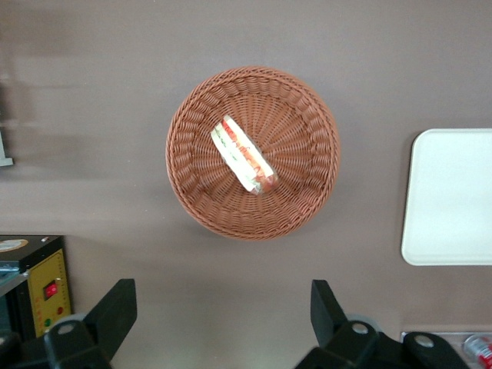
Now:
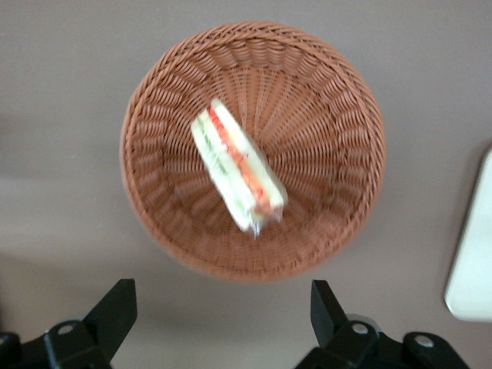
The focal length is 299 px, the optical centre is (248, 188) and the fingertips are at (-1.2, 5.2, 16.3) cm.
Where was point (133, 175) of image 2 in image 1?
[174, 168]
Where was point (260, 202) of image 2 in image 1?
[258, 174]
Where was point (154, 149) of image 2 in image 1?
[186, 151]
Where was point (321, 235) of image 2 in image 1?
[304, 205]
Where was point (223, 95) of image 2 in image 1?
[231, 113]
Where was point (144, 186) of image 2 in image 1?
[181, 176]
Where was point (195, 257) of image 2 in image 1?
[217, 225]
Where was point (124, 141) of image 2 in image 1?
[168, 145]
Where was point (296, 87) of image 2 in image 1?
[278, 105]
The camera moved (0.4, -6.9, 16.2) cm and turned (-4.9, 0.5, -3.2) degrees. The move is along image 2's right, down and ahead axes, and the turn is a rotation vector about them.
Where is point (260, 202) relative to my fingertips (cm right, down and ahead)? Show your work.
In image 1: (258, 174)
Lens distortion: small
With the camera's turn undone = (258, 174) rotated by (4.9, -0.5, 3.2) degrees = (257, 149)
Shift in y = 149 − 202 = -53 px
Pixels from centre = 149 − 188 = -39 px
Depth = (focal length × move down − pixels from centre × move ahead) ÷ shift = (299 × (-6.9) − (-39) × 16.2) ÷ (-53) = (-2063.1 − (-631.8)) ÷ (-53) = -1431.3 ÷ (-53) = 27.0 cm
Right of the camera = (x − centre x) × depth ÷ focal length = (260 − 248) × 27.0 ÷ 299 = 1.1 cm
Down from the camera = (y − centre y) × depth ÷ focal length = (202 − 188) × 27.0 ÷ 299 = 1.3 cm
Offset = (right, down, depth) − fingertips = (1.1, 1.3, 27.0) − (-1.2, 5.2, 16.3) = (2.3, -3.9, 10.7) cm
Between the fingers? no
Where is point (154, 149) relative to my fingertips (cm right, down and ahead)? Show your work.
In image 1: (186, 151)
Lens distortion: small
With the camera's turn undone = (186, 151) rotated by (4.9, -0.5, 3.2) degrees = (185, 121)
Shift in x = 185 − 154 = 31 px
Pixels from centre = 185 − 248 = -63 px
Depth = (focal length × move right − pixels from centre × move ahead) ÷ shift = (299 × 0.4 − (-63) × 16.2) ÷ 31 = (119.6 − (-1020.6)) ÷ 31 = 1140.2 ÷ 31 = 36.8 cm
Right of the camera = (x − centre x) × depth ÷ focal length = (154 − 248) × 36.8 ÷ 299 = -11.6 cm
Down from the camera = (y − centre y) × depth ÷ focal length = (149 − 188) × 36.8 ÷ 299 = -4.8 cm
Offset = (right, down, depth) − fingertips = (-11.6, -4.8, 36.8) − (-1.2, 5.2, 16.3) = (-10.4, -10.0, 20.5) cm
Between the fingers? no
